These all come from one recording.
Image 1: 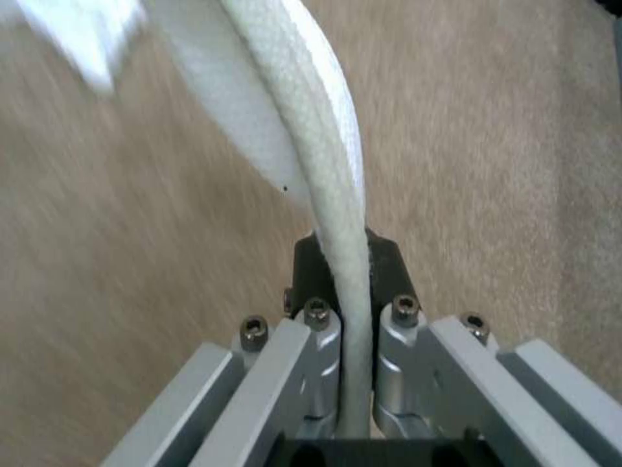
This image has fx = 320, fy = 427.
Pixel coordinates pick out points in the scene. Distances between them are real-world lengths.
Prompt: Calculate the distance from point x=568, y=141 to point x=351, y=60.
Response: About 328 millimetres.

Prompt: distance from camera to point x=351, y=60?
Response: Its depth is about 338 millimetres.

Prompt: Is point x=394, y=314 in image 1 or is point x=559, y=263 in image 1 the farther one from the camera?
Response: The farther one is point x=559, y=263 in image 1.

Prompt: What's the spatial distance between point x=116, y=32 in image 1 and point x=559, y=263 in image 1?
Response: I'd say 470 millimetres.

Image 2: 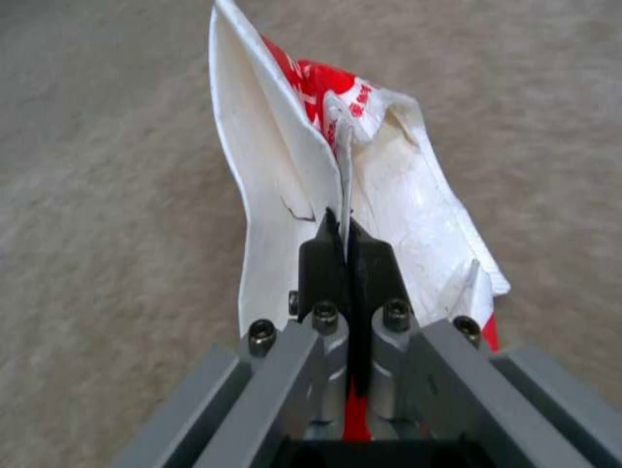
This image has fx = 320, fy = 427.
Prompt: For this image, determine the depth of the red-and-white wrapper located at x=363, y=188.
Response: Somewhere near 147 millimetres.

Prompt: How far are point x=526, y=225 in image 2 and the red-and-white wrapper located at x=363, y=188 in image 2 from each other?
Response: Looks like 67 millimetres.

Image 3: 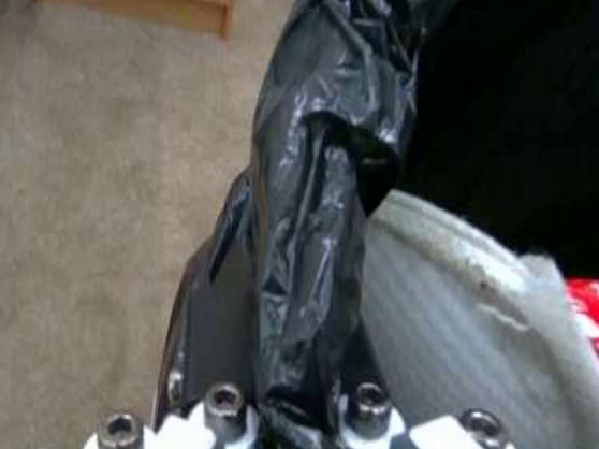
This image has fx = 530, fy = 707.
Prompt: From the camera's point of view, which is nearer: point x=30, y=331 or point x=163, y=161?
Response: That's point x=30, y=331.

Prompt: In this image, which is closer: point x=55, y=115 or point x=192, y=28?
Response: Point x=55, y=115 is closer.

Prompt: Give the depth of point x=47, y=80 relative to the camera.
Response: That's 862 millimetres.

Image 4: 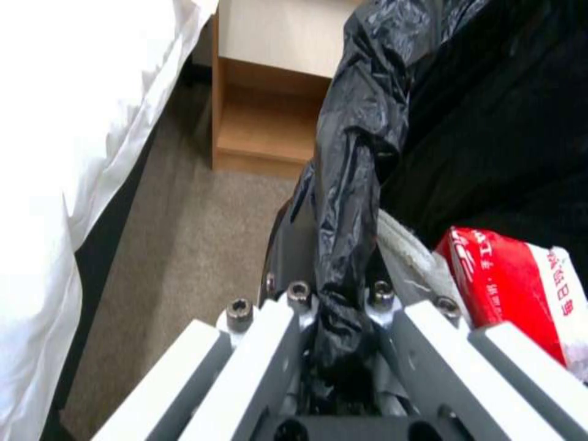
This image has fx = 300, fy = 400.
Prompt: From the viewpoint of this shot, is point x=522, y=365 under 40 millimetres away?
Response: no

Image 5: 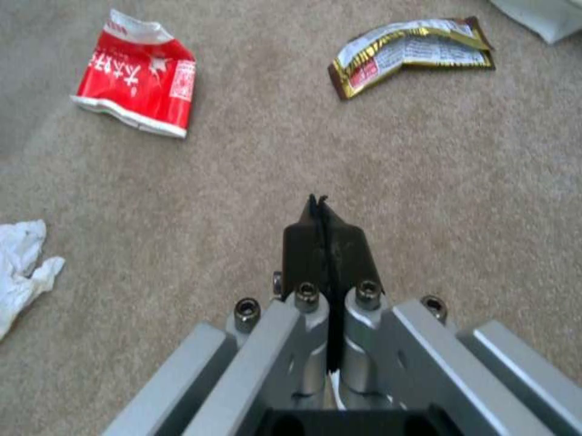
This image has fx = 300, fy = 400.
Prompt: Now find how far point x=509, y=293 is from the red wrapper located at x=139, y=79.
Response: My estimate is 414 millimetres.

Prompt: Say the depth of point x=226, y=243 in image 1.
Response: I'd say 233 millimetres.

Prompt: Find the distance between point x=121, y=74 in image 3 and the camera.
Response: It's 936 millimetres away.

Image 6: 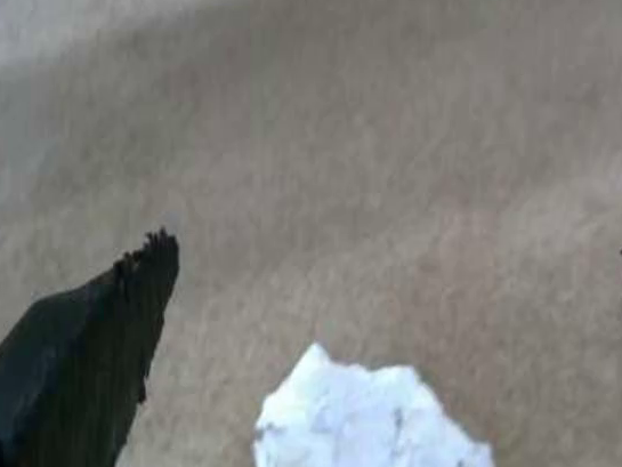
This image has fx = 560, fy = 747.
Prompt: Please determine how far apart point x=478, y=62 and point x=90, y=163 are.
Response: approx 253 millimetres

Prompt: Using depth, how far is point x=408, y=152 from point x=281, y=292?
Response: I get 95 millimetres.

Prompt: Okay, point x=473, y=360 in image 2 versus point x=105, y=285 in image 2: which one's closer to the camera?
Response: Point x=473, y=360 in image 2 is closer to the camera.

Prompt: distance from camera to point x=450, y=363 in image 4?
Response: It's 66 millimetres away.

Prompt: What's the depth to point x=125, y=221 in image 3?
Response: 761 millimetres.

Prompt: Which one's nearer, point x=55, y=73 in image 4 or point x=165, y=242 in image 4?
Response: Looks like point x=55, y=73 in image 4.

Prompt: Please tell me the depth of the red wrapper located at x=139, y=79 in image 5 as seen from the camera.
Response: Roughly 346 millimetres.

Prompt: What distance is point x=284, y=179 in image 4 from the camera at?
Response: Roughly 940 millimetres from the viewpoint.

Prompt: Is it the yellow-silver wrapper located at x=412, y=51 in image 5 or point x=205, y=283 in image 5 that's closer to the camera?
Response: Should be point x=205, y=283 in image 5.

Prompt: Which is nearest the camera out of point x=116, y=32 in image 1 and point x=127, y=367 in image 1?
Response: That would be point x=127, y=367 in image 1.

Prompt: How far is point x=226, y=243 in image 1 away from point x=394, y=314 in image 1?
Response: Looks like 166 millimetres.

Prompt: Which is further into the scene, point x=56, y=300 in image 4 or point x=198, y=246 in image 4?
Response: Point x=198, y=246 in image 4 is farther.

